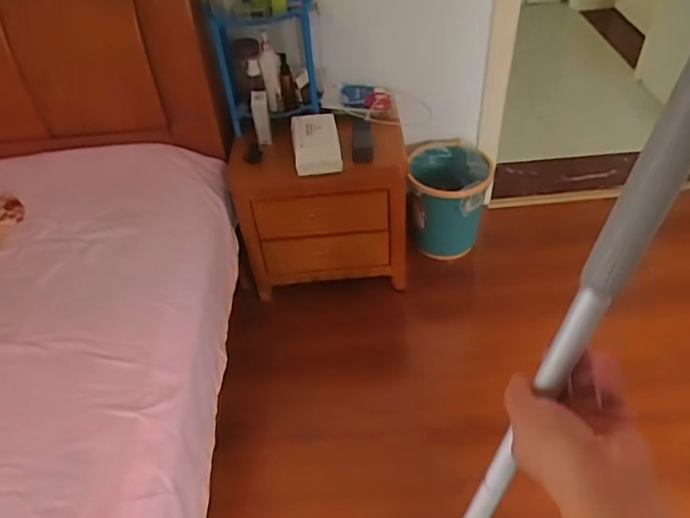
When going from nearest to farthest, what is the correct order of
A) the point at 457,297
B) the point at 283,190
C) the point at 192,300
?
the point at 192,300 → the point at 283,190 → the point at 457,297

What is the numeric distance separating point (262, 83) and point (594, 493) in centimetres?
160.6

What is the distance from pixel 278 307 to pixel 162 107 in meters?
0.754

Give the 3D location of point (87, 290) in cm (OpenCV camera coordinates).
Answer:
(-58.4, 7.2, 126.3)

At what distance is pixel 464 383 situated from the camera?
1.644m

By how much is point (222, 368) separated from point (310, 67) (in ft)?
3.280

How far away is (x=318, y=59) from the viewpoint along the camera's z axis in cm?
179.6

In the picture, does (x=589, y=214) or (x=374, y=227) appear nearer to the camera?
(x=374, y=227)

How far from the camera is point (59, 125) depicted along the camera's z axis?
5.400 ft

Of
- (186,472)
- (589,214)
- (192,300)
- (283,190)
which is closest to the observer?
(186,472)

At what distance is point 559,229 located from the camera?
2249mm

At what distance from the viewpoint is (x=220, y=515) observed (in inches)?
52.78

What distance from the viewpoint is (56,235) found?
144.5 cm

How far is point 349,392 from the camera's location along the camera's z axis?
1.613 m

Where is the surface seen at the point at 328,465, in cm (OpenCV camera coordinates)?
(-4.3, 54.8, 147.8)

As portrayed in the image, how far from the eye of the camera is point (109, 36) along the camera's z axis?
1.461 metres

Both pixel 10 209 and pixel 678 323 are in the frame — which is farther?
pixel 678 323

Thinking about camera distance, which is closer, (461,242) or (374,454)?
(374,454)

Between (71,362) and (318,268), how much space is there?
90.4 cm

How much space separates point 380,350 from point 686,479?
939mm

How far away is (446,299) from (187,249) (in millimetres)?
971

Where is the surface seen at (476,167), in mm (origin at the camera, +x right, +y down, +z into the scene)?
(476, -333, 2015)

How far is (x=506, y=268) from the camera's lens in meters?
2.120
